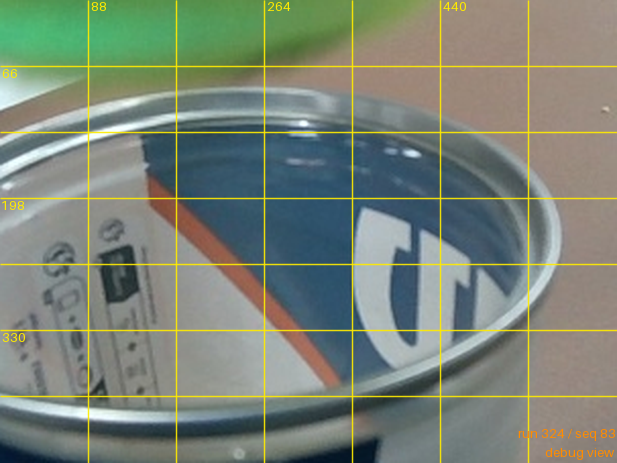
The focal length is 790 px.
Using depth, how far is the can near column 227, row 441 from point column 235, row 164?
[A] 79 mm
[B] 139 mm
[A]
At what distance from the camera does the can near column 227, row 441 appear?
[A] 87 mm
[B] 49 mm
[A]
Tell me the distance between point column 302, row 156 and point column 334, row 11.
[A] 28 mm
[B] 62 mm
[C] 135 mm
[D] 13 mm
[A]
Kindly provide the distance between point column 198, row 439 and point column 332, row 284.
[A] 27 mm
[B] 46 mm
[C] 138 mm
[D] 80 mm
[D]
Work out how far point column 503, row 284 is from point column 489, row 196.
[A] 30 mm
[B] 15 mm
[B]
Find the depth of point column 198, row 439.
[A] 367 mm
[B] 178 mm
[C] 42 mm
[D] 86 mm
[D]
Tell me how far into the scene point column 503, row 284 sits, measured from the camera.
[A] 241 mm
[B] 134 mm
[B]
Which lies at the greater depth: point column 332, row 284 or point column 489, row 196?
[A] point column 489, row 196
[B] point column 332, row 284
[B]
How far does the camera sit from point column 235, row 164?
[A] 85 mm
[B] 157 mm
[B]
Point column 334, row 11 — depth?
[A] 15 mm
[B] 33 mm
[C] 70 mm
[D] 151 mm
[D]
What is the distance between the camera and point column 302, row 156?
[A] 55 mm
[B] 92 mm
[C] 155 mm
[C]
